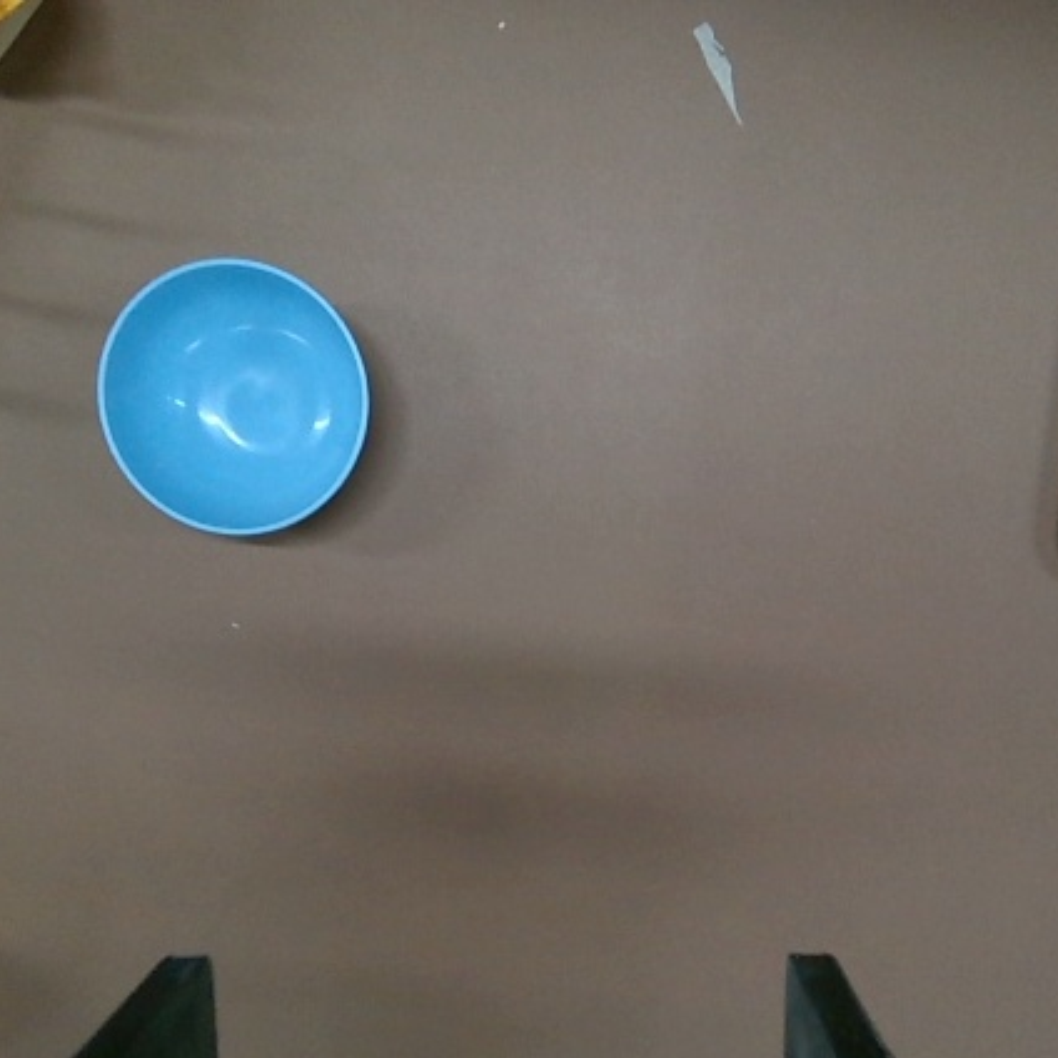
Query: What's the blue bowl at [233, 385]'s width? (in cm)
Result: 13 centimetres wide.
